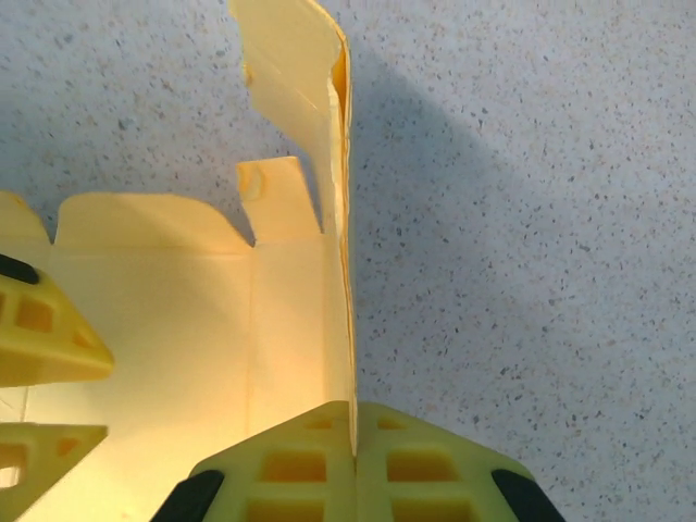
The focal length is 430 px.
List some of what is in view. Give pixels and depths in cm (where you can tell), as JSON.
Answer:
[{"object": "box floor", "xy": [162, 327], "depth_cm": 19.2}, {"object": "upright side wall", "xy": [338, 216]}]

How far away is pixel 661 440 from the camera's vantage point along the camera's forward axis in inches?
9.58

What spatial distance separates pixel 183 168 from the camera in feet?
0.78

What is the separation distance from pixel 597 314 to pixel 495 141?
0.12 metres

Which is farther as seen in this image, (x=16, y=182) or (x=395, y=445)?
(x=16, y=182)

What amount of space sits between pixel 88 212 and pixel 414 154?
0.18 meters

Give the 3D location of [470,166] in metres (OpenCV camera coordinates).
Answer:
(0.076, -0.062, 0.267)

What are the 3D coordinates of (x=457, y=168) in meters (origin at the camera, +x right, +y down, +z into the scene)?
(0.067, -0.061, 0.265)

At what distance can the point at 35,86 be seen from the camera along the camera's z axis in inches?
9.27

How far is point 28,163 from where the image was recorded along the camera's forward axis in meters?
0.23

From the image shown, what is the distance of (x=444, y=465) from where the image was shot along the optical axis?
0.07 m

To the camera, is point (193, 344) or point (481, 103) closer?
point (193, 344)

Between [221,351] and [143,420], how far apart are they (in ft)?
0.14

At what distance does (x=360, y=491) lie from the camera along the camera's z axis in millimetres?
58

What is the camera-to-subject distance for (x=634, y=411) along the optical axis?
245mm

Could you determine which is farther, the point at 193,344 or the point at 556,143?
the point at 556,143

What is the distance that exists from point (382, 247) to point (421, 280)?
2.9cm

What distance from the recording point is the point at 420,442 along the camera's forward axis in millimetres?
72
